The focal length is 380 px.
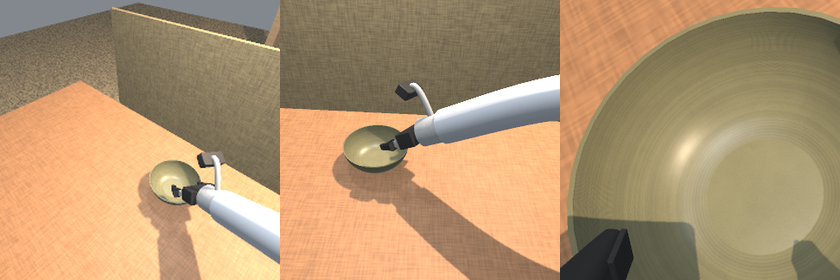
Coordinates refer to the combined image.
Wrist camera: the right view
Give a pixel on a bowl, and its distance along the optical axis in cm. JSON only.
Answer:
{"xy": [759, 189], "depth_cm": 20.8}

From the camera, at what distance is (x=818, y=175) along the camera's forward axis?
198 millimetres

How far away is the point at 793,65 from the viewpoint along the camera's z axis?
0.207 m

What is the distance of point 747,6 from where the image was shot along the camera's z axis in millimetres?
273

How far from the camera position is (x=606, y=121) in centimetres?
20.7
